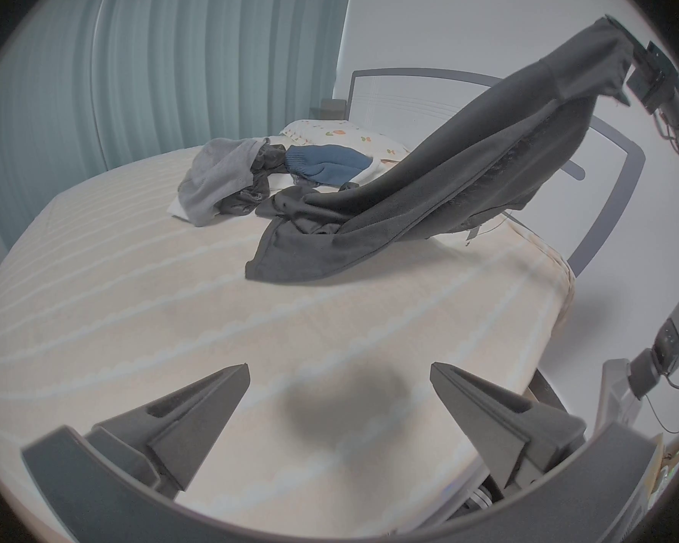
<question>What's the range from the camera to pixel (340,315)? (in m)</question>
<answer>I'd say 0.226 m.</answer>
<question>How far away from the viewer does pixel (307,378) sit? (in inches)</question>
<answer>Looks like 6.7 in.</answer>
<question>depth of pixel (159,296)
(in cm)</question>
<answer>Depth: 20.1 cm.</answer>
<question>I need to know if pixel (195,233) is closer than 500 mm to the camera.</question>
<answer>Yes</answer>
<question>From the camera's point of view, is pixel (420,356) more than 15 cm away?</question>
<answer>Yes</answer>
